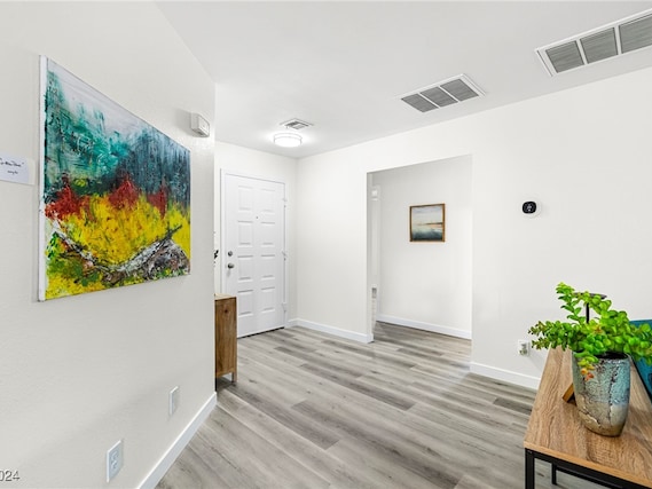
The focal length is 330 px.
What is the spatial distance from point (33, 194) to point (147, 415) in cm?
120

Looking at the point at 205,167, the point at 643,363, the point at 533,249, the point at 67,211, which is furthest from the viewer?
the point at 533,249

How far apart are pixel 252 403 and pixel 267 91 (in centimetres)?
255

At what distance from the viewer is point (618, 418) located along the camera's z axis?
1.03 m

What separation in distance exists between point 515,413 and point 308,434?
153 centimetres

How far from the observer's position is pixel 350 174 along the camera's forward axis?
4326 millimetres

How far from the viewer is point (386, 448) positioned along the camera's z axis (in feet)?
6.71

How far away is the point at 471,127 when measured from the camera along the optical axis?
322cm

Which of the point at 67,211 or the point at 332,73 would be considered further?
the point at 332,73

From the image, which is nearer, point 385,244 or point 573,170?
point 573,170

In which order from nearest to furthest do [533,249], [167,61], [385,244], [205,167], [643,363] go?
[643,363]
[167,61]
[205,167]
[533,249]
[385,244]

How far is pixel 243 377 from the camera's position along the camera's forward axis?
10.1 feet

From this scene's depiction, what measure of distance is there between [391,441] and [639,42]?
2.96 metres

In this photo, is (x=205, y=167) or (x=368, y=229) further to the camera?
(x=368, y=229)

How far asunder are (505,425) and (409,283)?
288cm

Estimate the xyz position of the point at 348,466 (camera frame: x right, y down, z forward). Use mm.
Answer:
(131, 1277, 1875)

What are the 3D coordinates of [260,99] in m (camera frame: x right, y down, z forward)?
(-0.57, -1.28, 2.85)

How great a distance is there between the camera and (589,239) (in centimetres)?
261

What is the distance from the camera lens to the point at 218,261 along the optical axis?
4088 mm

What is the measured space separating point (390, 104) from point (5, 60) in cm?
268

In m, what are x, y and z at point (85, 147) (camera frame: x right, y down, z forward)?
(-0.89, -0.36, 1.20)

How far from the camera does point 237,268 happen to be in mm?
4279

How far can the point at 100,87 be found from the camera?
1.31 metres
